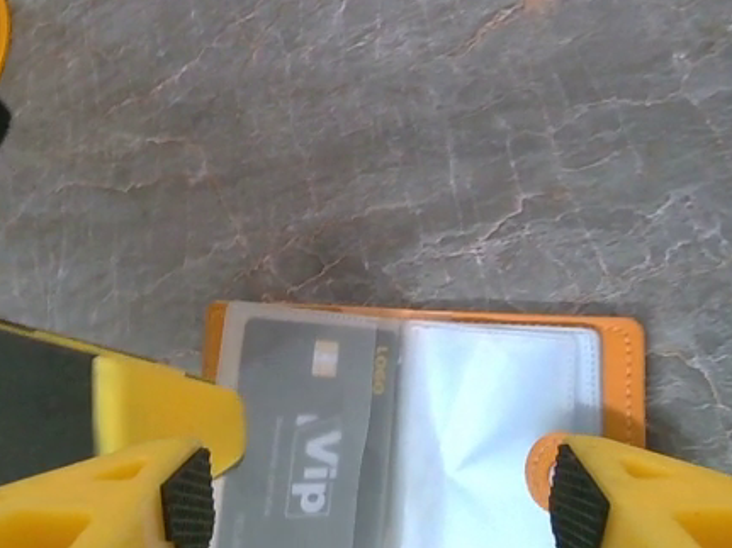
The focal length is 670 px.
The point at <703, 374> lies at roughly 7.3 inches from the camera.
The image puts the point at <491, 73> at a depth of 8.8 inches.
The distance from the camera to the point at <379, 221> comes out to 9.4 inches.
